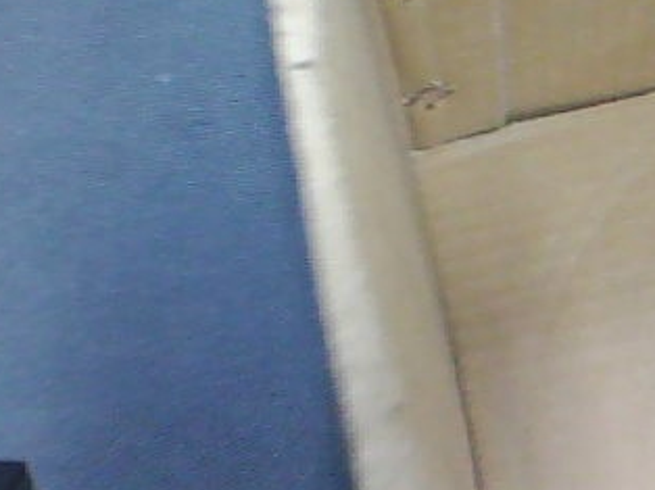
The spot at pixel [261, 434] has a depth from the camera of 0.324 m.
In camera coordinates, the spot at pixel [343, 372] has a depth of 0.088 m.
From the camera, the spot at pixel [7, 76] is more distant than the spot at pixel [578, 372] by 0.123 m.
A string stretched from the spot at pixel [163, 451] to the spot at pixel [46, 353] would measure 0.057 m.
By my estimate, the spot at pixel [46, 353] is 0.356 m from the camera.
distance from the spot at pixel [578, 372] to the spot at pixel [343, 372] is roughly 0.213 m
